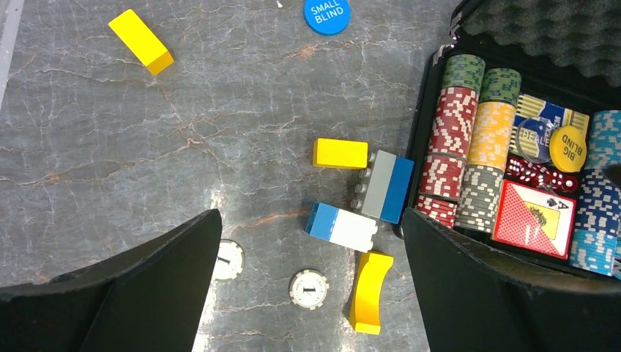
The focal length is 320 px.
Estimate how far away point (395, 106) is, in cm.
34.6
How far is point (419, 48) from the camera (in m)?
0.356
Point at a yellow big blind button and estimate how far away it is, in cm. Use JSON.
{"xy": [567, 144], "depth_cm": 33.4}
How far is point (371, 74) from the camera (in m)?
0.344
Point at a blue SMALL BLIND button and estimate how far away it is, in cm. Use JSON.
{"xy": [330, 26], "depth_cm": 33.5}
